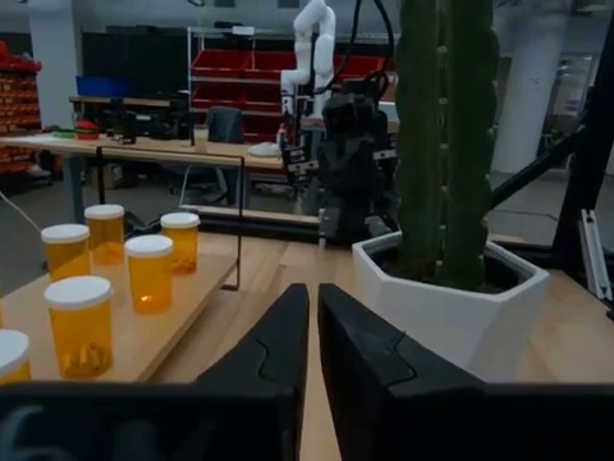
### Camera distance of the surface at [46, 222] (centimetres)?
about 334 centimetres

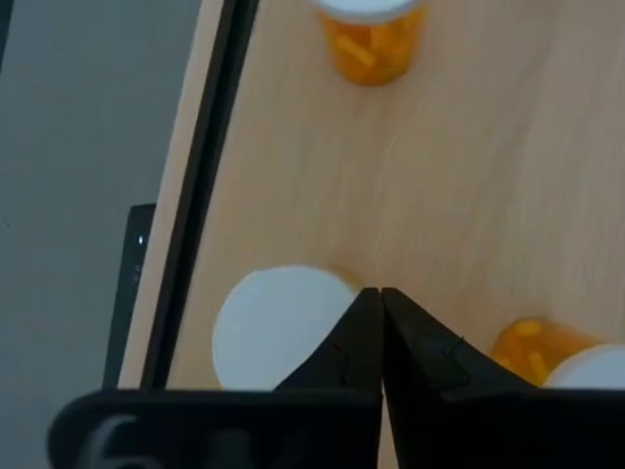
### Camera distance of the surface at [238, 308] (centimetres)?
about 11 centimetres

